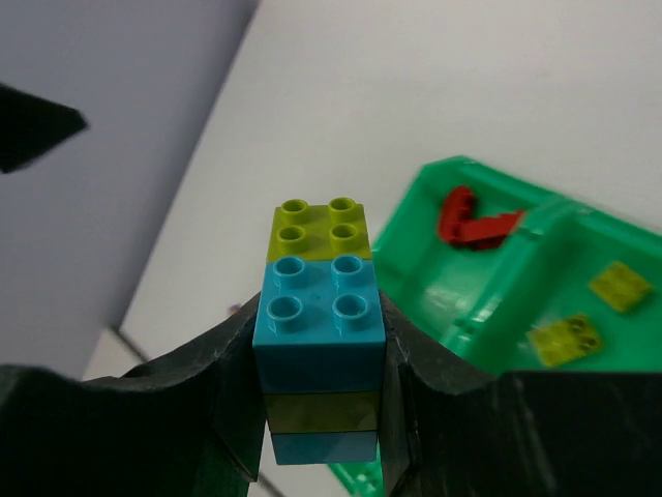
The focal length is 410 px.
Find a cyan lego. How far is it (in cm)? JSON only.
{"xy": [321, 337], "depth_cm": 9.6}
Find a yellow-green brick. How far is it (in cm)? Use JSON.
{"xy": [327, 232], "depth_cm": 13.1}
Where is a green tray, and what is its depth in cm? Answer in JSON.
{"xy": [477, 300], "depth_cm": 32.7}
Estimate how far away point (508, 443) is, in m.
0.03
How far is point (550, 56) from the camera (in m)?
0.43
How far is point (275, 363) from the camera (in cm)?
9.8
